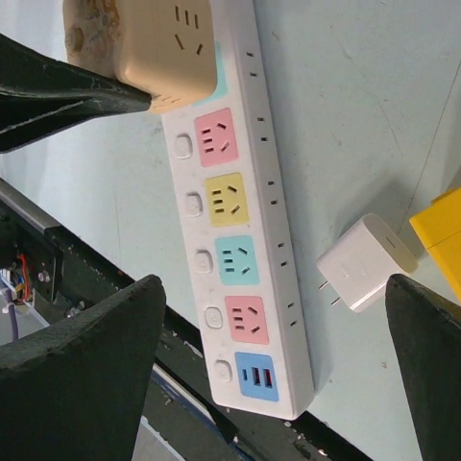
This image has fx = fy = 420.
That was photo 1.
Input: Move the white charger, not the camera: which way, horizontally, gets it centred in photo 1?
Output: Left
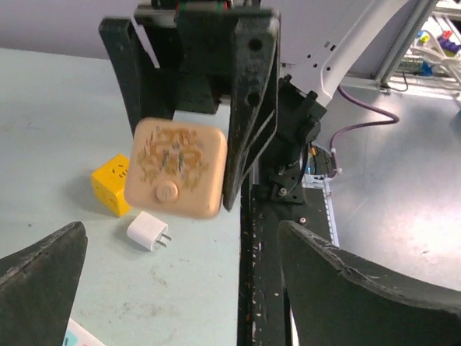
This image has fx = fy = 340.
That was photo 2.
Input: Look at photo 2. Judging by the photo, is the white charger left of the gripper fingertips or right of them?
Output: Left
